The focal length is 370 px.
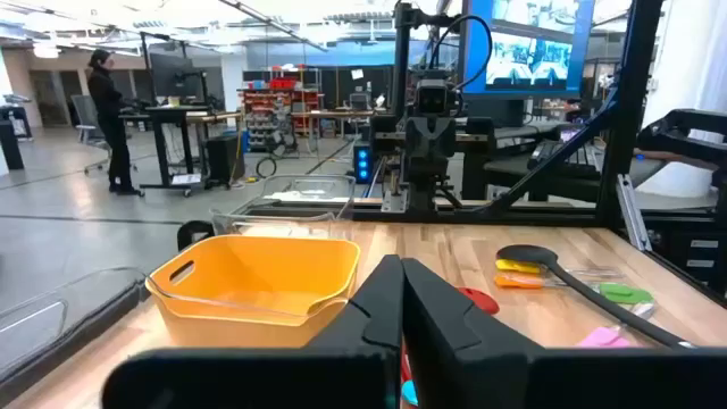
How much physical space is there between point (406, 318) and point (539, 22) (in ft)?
3.992

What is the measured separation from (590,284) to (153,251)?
2.630 metres

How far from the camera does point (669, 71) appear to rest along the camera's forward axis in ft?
10.707

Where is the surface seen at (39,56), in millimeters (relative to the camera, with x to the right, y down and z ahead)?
(-4162, -1926, 4626)

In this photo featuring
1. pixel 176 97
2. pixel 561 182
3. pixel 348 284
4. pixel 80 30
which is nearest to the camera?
pixel 348 284

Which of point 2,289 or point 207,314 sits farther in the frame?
point 2,289

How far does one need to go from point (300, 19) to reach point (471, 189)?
4.399 m

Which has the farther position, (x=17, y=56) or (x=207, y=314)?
(x=17, y=56)

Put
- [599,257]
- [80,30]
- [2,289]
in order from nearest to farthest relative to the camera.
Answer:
[599,257], [2,289], [80,30]

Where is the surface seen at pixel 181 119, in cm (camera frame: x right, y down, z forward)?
(-185.2, -87.8, 364.7)

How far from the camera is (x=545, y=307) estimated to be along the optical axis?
0.454 m

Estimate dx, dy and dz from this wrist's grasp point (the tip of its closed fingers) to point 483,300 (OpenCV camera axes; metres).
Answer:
(0.122, 0.086, 0.308)

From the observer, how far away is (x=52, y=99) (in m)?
4.833

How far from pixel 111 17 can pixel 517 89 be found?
5383 mm

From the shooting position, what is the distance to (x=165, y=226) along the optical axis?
2.890 m

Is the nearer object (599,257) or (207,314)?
(207,314)

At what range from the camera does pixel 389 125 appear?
22.89 inches

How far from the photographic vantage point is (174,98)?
3734mm

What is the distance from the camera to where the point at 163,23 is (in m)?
4.584

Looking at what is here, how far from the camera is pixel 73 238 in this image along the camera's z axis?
2.677 meters

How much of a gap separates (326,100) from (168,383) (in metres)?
5.046

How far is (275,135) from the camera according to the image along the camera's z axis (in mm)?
4712

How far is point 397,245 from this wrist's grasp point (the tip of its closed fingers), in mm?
536

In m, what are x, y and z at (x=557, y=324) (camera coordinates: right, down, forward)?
(0.219, 0.134, 0.420)

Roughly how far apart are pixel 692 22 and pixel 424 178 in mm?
3831

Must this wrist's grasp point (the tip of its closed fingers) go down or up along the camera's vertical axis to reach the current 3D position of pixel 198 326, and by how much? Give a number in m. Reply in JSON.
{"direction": "down", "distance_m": 0.098}

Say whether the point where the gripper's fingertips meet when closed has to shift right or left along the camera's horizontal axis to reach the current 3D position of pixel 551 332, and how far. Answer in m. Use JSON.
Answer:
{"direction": "right", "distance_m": 0.195}
